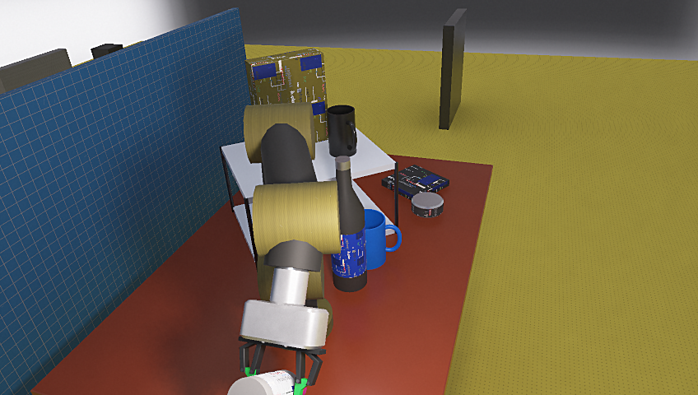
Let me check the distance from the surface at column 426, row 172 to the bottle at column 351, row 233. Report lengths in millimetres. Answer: 558
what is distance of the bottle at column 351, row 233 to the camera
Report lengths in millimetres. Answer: 1012
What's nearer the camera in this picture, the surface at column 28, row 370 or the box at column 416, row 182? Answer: surface at column 28, row 370
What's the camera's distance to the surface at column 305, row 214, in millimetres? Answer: 663
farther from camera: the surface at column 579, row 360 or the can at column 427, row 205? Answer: surface at column 579, row 360
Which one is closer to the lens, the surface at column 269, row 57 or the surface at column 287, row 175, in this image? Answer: surface at column 287, row 175
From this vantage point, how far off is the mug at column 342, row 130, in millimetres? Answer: 1173
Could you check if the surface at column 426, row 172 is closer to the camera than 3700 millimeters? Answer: yes
